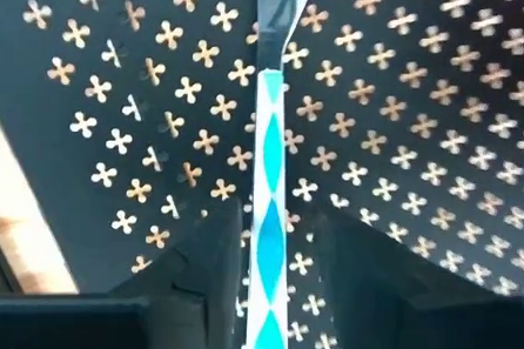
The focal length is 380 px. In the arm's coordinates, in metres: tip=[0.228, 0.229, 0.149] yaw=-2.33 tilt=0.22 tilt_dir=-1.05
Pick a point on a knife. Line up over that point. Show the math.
Knife: pixel (269, 186)
Spot straight below the gripper: (277, 214)
Gap right in the image ≈ -0.002 m
Gap up in the image ≈ 0.008 m
Image right, in the arm's axes = (cos(yaw), sin(yaw)) = (cos(-2.33), sin(-2.33)) = (-0.688, -0.725)
Image up, in the arm's axes = (-sin(yaw), cos(yaw)) = (0.725, -0.688)
Move = gap right × image right + gap up × image up = -0.002 × (-0.688, -0.725) + 0.008 × (0.725, -0.688) = (0.007, -0.004) m
Goal = tip + move = (0.228, 0.229) + (0.007, -0.004) = (0.235, 0.225) m
Distance to move = √(0.007² + (-0.004)²) = 0.008 m
Lined up already (within 0.02 m)? 0.008 < 0.02, so yes
